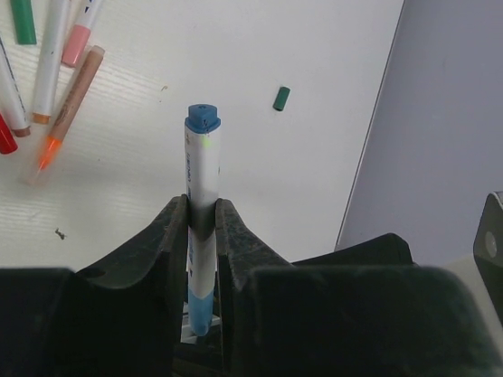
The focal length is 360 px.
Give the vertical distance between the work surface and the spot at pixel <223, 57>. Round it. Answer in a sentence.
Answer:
It's 0 cm up.
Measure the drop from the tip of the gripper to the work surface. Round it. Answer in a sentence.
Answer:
The drop is 18 cm.
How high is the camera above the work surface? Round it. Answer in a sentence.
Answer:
It's 28 cm up.
